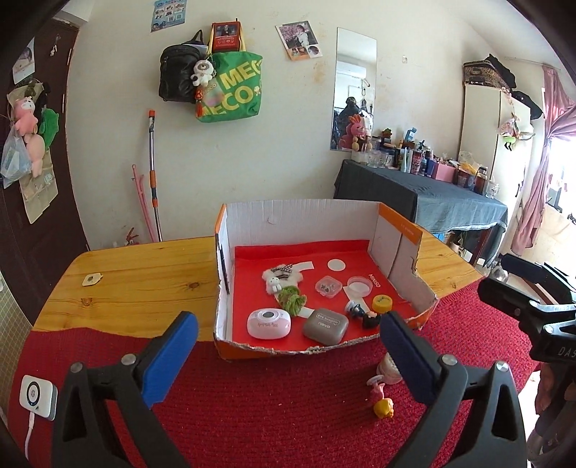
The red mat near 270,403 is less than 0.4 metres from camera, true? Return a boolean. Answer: True
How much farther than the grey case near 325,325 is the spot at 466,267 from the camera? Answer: About 0.157 metres
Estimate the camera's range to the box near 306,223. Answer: About 0.381 metres
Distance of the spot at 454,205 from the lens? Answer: About 0.841 metres
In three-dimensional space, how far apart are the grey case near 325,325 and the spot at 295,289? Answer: About 0.072 metres
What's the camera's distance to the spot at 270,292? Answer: About 0.319 metres
